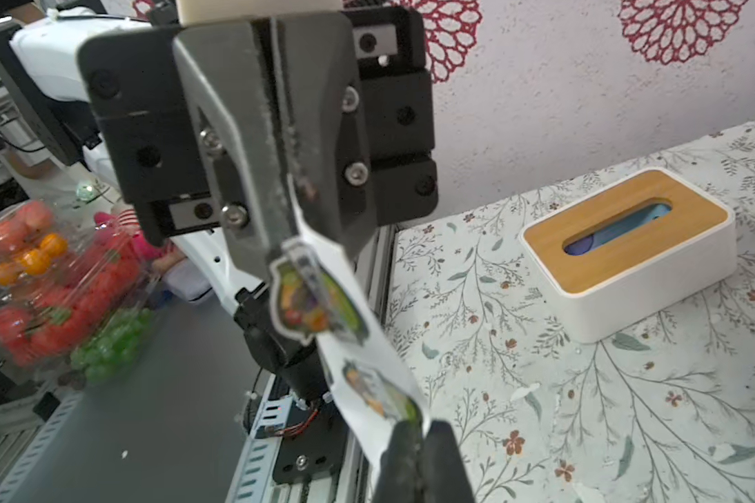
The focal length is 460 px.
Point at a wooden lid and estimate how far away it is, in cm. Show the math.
Location: (626, 248)
Edge pixels: (544, 264), (695, 191)
Size in the image = sqrt((695 - 544)^2 + (264 - 191)^2) = 168 px
Physical size ≈ 17.0 cm
Distance = focal length * physical size / size in the image = 460 * 17.0 / 168 = 46.5 cm
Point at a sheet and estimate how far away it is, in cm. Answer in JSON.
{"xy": [333, 328], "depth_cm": 8.7}
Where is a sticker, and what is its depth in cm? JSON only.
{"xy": [385, 400], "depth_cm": 9.3}
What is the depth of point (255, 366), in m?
0.593
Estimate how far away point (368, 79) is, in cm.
15.0
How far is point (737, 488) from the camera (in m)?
0.313
